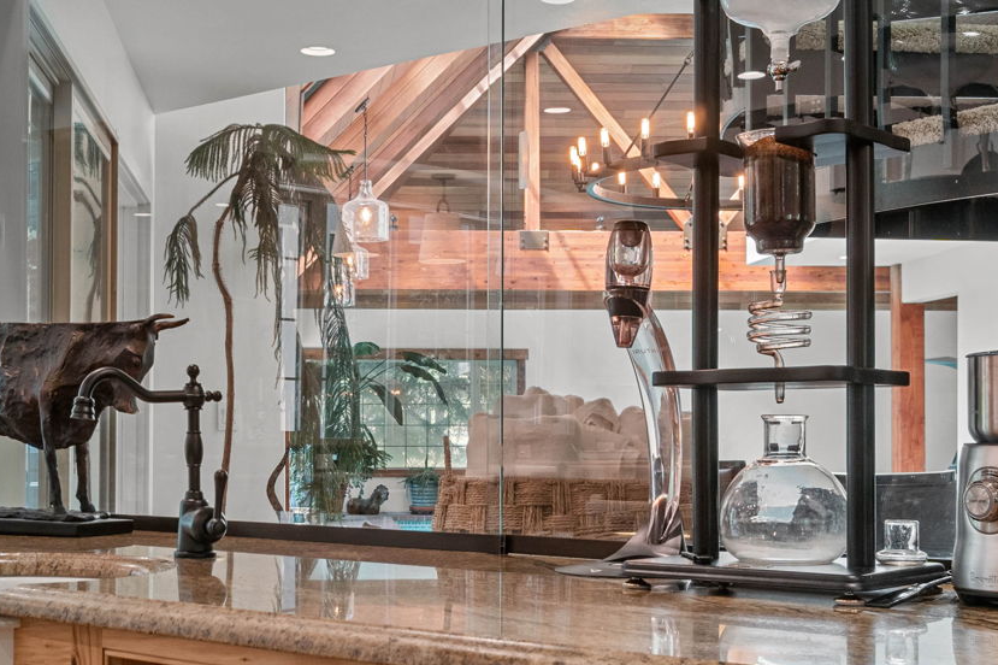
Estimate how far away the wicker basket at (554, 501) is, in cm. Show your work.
Edge pixels: (437, 502), (648, 510)
Real span ~ 30.6 cm
Span in pixels = sqrt((648 - 437)**2 + (510 - 502)**2) = 211 px
Focal length ~ 1480 px
Distance = focal length * real span / span in pixels = 1480 * 30.6 / 211 = 214.6 cm
